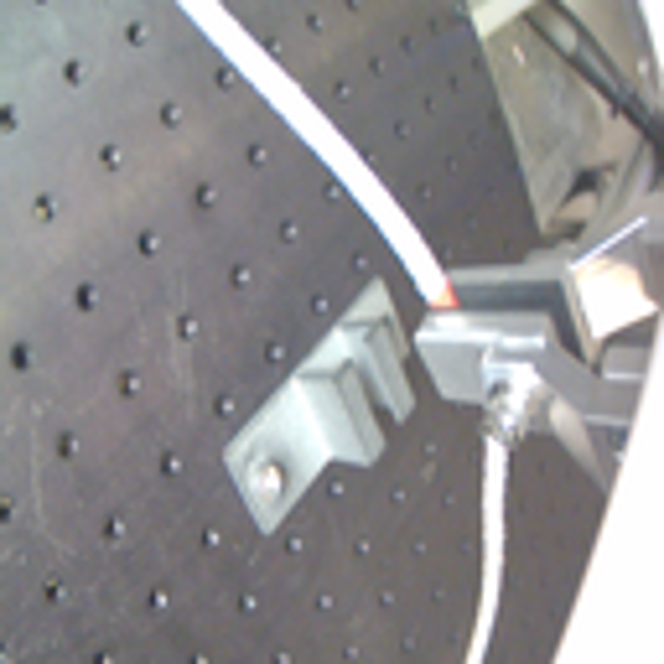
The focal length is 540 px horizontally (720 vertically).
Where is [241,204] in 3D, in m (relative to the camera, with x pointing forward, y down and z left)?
(0.193, -0.034, 0.031)

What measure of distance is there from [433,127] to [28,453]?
0.681ft

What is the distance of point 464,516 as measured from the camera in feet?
0.863

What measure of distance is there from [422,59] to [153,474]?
19.1cm

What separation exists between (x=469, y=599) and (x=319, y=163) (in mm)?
181

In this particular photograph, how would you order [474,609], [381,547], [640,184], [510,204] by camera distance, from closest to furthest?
[381,547] → [474,609] → [510,204] → [640,184]

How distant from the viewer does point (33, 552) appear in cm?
14.6

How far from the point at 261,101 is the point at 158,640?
15.1cm

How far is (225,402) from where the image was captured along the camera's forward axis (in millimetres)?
188

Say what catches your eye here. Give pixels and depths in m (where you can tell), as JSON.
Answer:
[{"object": "cable", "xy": [313, 142]}, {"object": "fixture", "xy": [324, 402], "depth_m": 0.196}]

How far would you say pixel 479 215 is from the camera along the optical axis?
276mm

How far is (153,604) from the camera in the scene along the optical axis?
16.9cm

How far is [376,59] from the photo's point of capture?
23.7 centimetres

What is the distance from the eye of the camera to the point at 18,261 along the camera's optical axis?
0.479ft

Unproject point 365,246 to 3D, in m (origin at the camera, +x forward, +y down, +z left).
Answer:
(0.228, -0.027, -0.016)

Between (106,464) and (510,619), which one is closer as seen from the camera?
(106,464)

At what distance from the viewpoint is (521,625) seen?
11.54 inches
